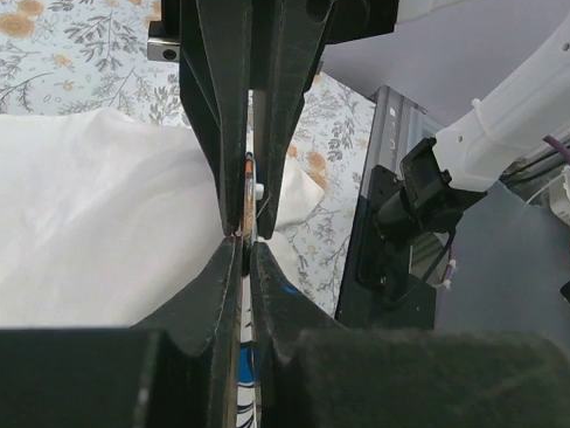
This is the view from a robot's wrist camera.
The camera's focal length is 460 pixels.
d(the surface at (249, 216), the surface at (33, 226)): 12.7 in.
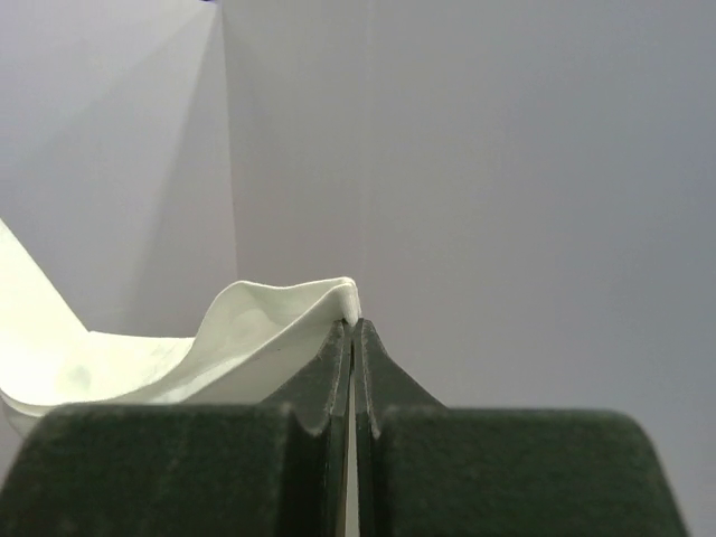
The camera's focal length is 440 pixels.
d(the surface at (213, 157), the surface at (515, 300)): 28.7 in.
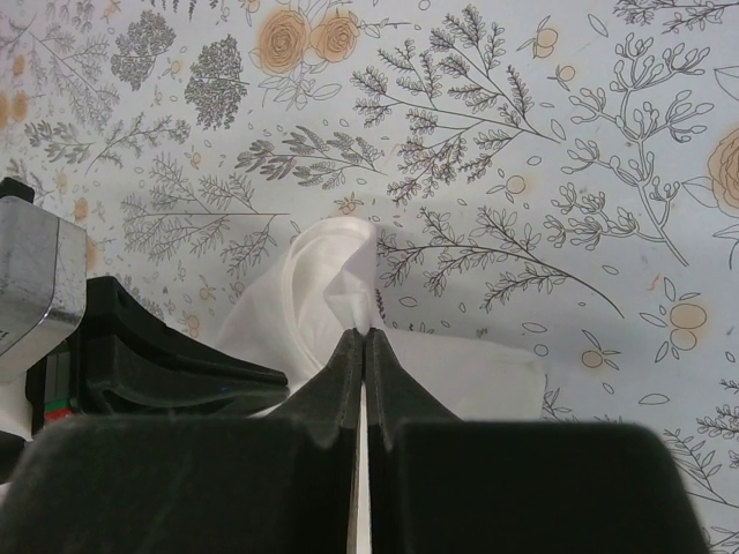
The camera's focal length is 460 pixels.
d(the surface at (642, 55), the surface at (328, 203)): 6.7 in.
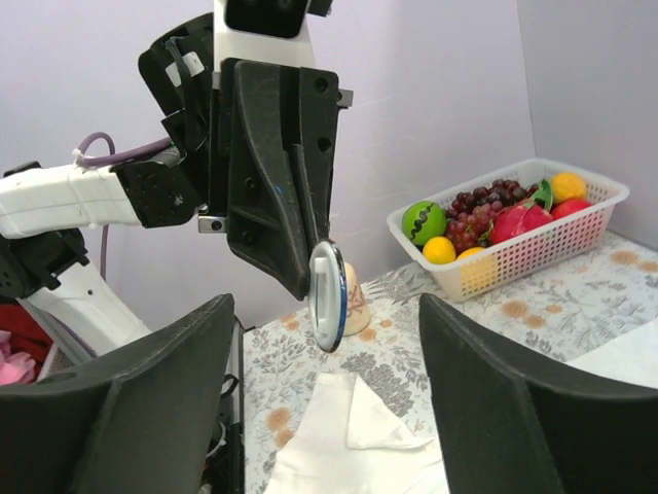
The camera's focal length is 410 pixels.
d(the surface at (171, 336), the surface at (245, 361)): 27.3 in.
